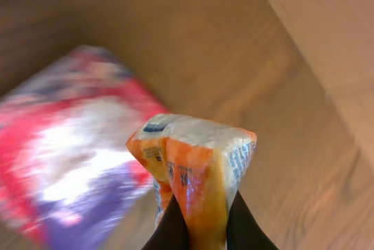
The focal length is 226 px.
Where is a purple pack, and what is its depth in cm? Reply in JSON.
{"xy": [63, 153], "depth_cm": 15.9}
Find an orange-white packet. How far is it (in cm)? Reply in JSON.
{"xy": [197, 163], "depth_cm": 6.6}
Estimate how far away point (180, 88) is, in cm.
26.3
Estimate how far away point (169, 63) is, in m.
0.261
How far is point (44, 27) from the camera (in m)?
0.212
